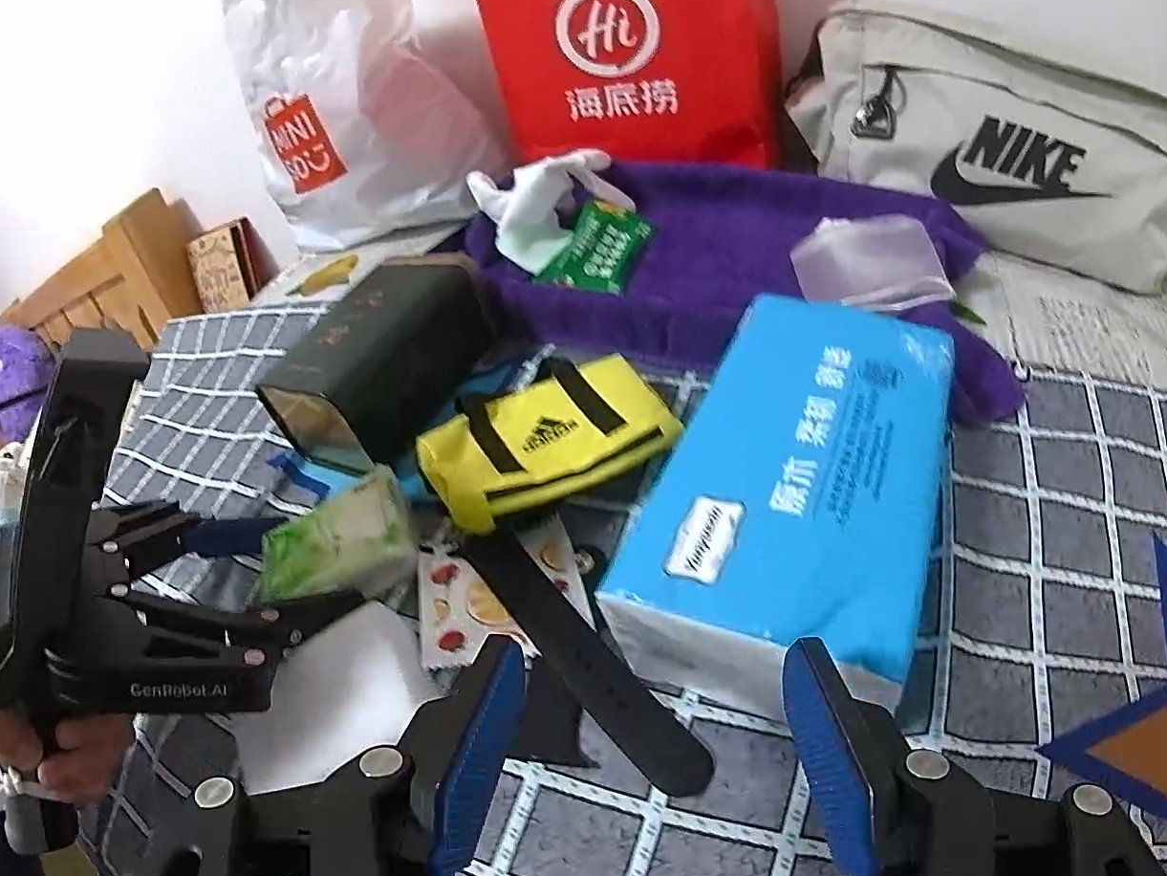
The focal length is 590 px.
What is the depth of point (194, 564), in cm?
25.1
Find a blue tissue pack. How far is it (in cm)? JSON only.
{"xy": [793, 499], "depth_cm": 16.5}
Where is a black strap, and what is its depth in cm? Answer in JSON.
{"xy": [584, 651], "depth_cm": 20.1}
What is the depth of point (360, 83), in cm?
34.5
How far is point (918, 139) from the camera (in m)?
0.330
